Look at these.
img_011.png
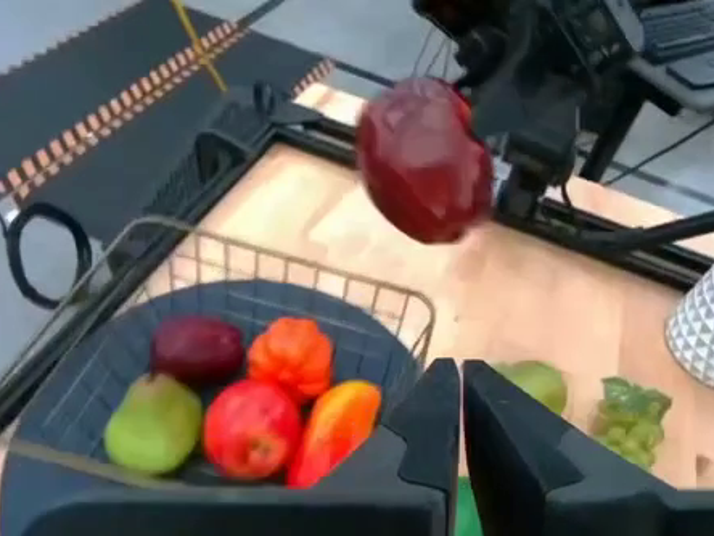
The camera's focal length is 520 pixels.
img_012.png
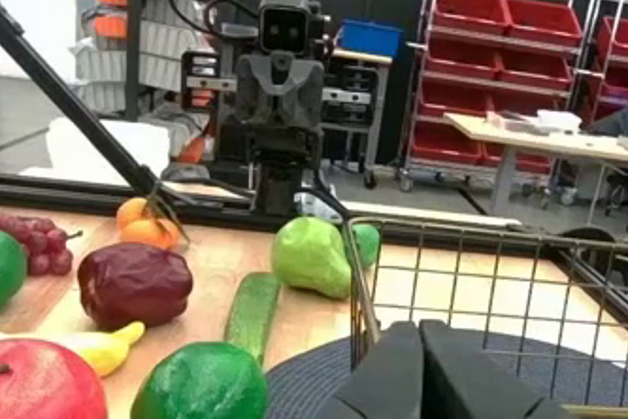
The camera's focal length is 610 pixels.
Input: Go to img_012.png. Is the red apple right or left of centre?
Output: left
